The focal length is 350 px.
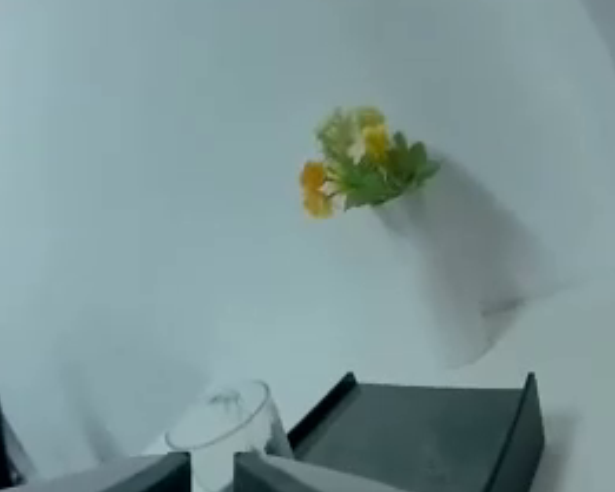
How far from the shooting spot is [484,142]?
49.9cm

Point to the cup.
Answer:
(225, 422)

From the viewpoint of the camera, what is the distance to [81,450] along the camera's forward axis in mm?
1084

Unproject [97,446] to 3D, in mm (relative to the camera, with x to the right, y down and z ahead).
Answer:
(-730, 737, 1024)

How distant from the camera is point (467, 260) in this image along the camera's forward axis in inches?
21.47

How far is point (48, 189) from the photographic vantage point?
30.66 inches

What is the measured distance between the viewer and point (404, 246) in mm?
460

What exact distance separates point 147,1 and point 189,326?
68.8cm

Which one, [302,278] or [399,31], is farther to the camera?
[302,278]

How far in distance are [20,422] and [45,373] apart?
654 mm

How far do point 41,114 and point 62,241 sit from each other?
0.350 meters

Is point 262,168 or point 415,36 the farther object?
point 262,168

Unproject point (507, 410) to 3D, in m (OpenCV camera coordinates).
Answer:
(0.161, 0.123, 0.257)

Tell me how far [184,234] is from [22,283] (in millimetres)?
744

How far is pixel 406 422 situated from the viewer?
0.985 feet

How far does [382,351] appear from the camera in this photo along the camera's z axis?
61.3 cm

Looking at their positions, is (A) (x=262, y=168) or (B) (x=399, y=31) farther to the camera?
(A) (x=262, y=168)

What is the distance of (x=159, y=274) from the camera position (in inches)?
28.70
